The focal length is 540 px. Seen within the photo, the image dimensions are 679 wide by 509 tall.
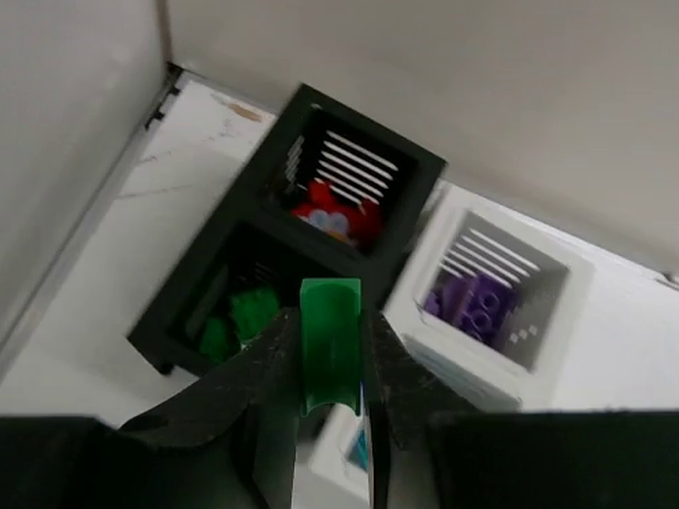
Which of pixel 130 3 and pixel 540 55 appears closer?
pixel 540 55

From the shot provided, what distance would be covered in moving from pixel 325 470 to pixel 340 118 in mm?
206

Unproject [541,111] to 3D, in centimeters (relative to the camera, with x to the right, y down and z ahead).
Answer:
(15.2, -10.8, 40.0)

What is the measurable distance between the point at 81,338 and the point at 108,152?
0.162m

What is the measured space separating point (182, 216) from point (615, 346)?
38.5 cm

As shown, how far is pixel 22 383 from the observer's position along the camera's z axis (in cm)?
37.1

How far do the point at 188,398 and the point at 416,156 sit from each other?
27.5 cm

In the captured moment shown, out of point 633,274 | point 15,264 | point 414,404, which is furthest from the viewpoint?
point 633,274

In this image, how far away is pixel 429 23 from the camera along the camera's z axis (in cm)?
36.6

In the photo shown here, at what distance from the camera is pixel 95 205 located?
0.438 metres

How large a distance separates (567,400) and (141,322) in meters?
0.342

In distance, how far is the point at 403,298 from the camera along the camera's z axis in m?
0.301

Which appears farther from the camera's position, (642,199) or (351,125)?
(642,199)

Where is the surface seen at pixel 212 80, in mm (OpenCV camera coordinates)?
(-117, -162, 500)

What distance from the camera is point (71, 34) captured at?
346 millimetres

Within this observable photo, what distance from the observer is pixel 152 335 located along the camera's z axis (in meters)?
0.271

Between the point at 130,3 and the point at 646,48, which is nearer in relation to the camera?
the point at 646,48

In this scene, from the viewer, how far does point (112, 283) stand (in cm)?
40.5

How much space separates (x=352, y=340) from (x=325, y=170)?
0.282 meters

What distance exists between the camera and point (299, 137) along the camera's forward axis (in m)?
0.334

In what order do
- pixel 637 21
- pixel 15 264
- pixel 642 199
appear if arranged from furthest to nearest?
pixel 642 199, pixel 15 264, pixel 637 21

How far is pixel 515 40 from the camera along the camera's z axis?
1.155 feet

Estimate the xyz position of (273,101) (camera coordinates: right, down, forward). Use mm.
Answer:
(-61, -141, 499)
